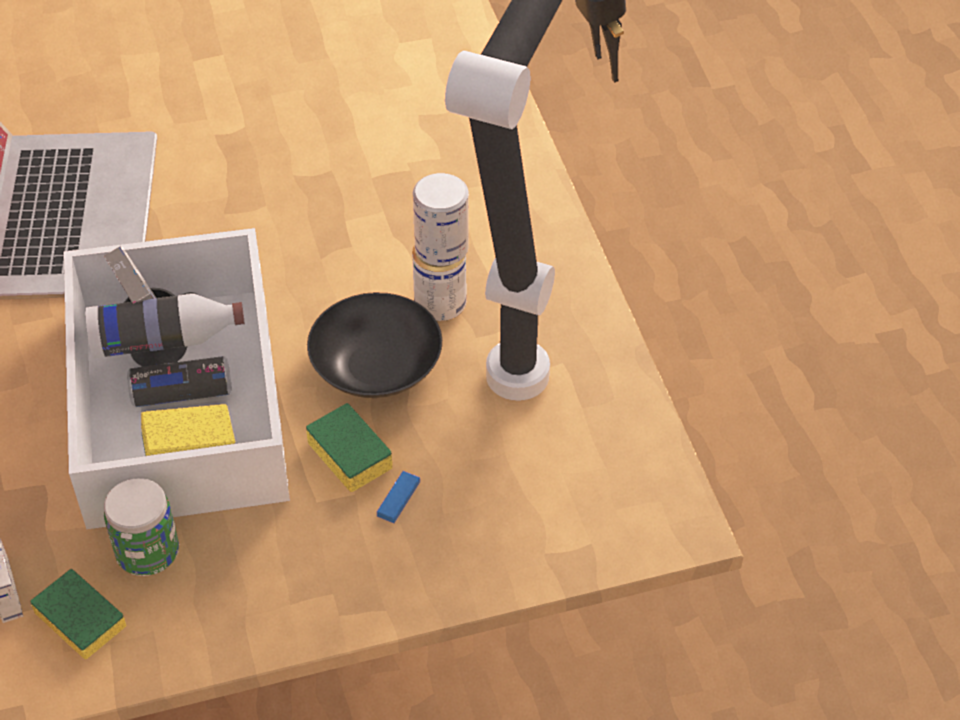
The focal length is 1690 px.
Along the viewing direction, how far away is the sponge at (186, 429)?
1: 0.99 m
2: 2.15 m
Answer: 2: 2.15 m
Find the distance between the jar at (141, 527) and the camera.
1: 2.03 m
2: 3.68 m
Answer: 1: 2.03 m
What distance separates the can at (179, 381) from the camera?
1: 4.77 m
2: 10.14 m
3: 1.06 m
4: 2.25 m
Answer: 4: 2.25 m
which one closer to camera, the spot at (244, 247) or the spot at (831, 505)?
1: the spot at (244, 247)
2: the spot at (831, 505)
Answer: 1: the spot at (244, 247)
Measure the sponge at (186, 429) to the jar at (141, 527), straight line.
1: 0.17 m
2: 0.34 m
3: 0.04 m
4: 0.08 m
Answer: 1: 0.17 m
What's the range from the camera to the spot at (748, 3)?
1: 6.60 m
2: 2.44 m
3: 4.01 m
Answer: 3: 4.01 m
What's the distance to the spot at (398, 341) from the camera position?
1: 1.23 m
2: 4.48 m
3: 2.35 m
Answer: 3: 2.35 m
